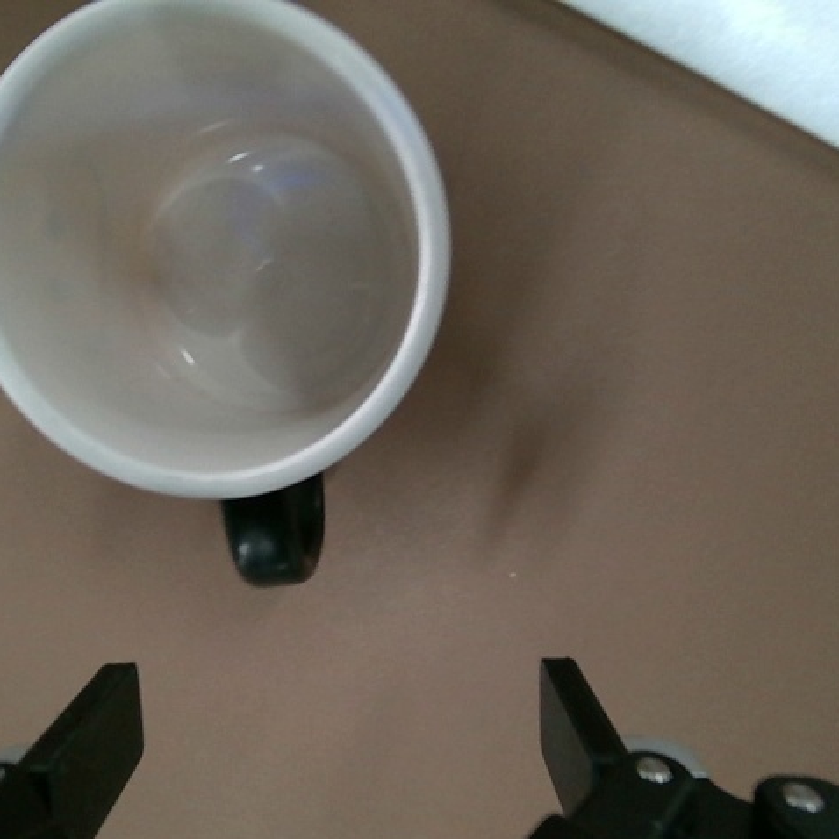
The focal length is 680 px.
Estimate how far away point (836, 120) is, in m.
0.204
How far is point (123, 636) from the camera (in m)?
0.231
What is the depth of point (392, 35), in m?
0.204
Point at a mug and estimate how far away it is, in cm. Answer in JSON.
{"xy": [200, 218], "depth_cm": 21.0}
